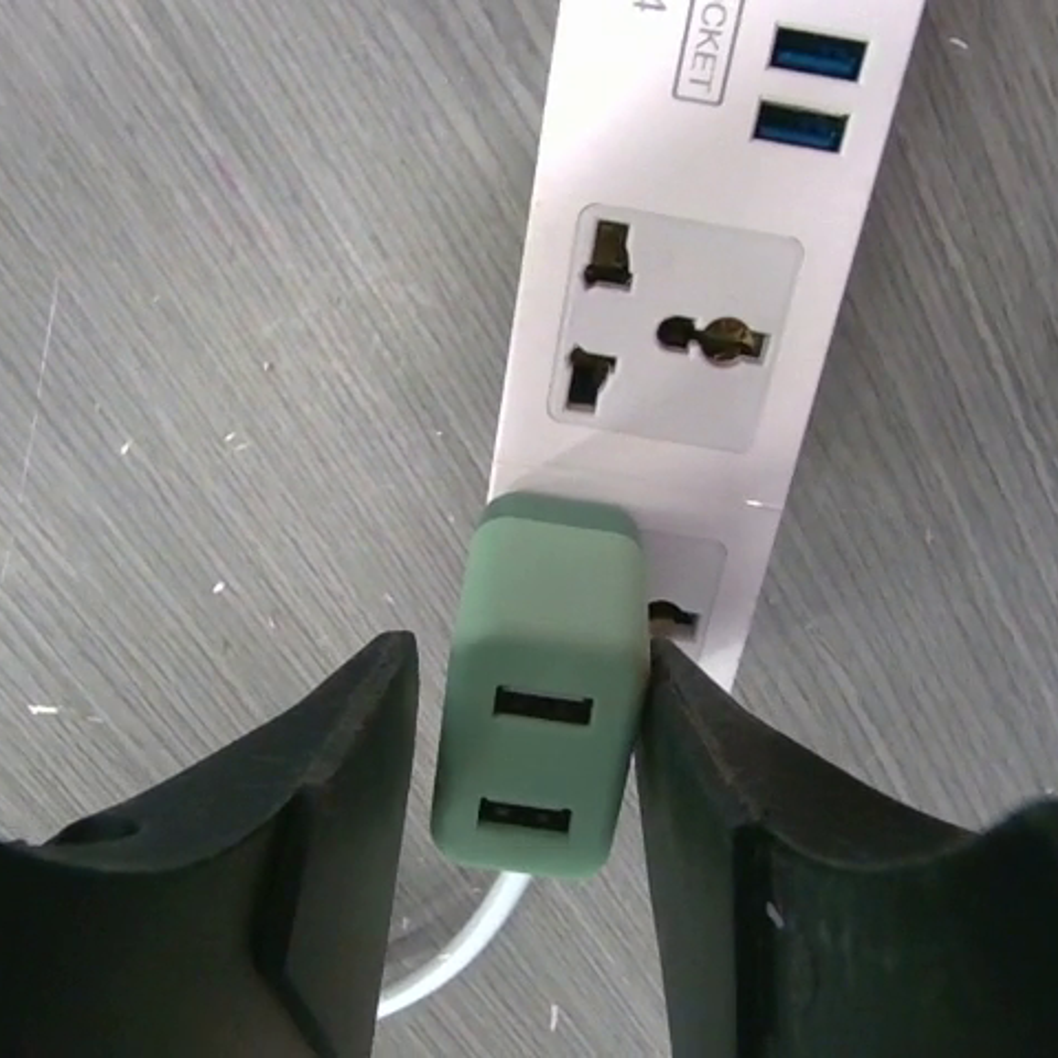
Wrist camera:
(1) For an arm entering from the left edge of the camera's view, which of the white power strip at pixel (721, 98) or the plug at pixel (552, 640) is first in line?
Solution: the plug
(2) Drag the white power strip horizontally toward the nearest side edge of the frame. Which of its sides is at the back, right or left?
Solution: left
